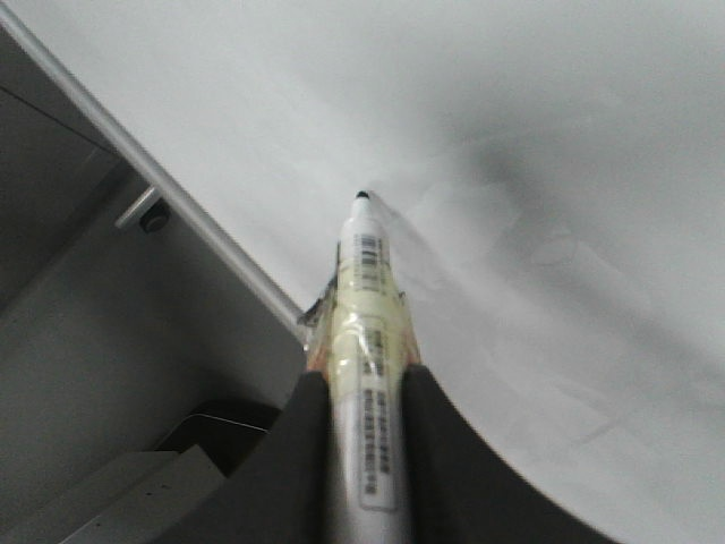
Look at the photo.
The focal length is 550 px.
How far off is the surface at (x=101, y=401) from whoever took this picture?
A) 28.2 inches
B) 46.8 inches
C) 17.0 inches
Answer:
B)
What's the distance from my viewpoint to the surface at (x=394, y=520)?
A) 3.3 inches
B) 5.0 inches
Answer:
A)
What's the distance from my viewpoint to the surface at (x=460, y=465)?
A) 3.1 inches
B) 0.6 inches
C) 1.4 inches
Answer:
A)
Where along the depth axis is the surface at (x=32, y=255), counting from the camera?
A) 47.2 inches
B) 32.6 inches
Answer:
A)
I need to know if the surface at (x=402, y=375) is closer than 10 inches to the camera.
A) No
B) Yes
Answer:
B)
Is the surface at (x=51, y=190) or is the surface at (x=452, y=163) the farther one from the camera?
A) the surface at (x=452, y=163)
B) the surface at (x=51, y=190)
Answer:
B)
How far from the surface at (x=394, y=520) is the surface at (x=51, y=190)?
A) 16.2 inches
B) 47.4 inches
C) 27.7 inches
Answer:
B)
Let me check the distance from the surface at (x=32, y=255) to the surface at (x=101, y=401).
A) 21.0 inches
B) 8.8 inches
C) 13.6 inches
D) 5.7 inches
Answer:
C)
